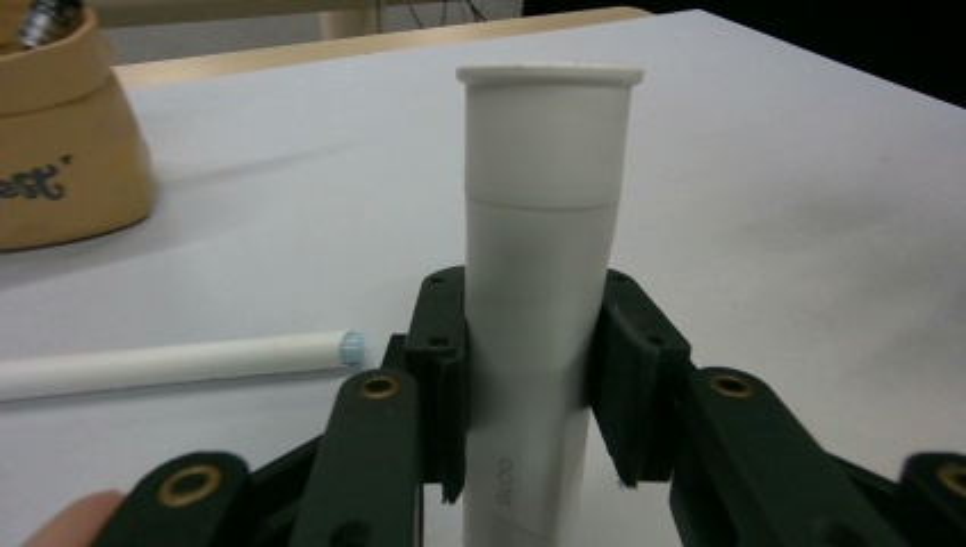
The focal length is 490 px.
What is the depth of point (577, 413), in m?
0.085
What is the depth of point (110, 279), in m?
0.192
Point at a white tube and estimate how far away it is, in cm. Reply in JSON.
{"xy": [62, 374], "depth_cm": 15.0}
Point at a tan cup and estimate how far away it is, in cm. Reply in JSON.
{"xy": [76, 165], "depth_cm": 18.4}
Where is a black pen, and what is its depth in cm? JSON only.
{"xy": [42, 26], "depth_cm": 18.4}
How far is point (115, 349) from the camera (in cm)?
16.9
